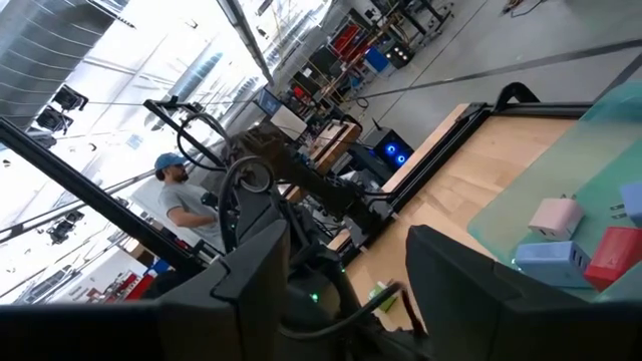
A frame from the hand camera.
Does the robot need to move its hand up or down, as its camera sees things, to point at the pale blue block near (552,261)? Down
Is the red block near (618,254) higher or lower than the gripper's aim point in the wrist camera, and by what distance? No need to be exact. Write numbers in words. Down one hundred eleven millimetres
Check the distance from my fingertips to the pink charger cube near (558,216). No need to be exact. Write numbers in words. Three hundred seventy-seven millimetres
Estimate how much forward motion is left before the fingertips draw level with the red block near (618,254). No need to be exact. Write numbers in words. One hundred fifty-three millimetres
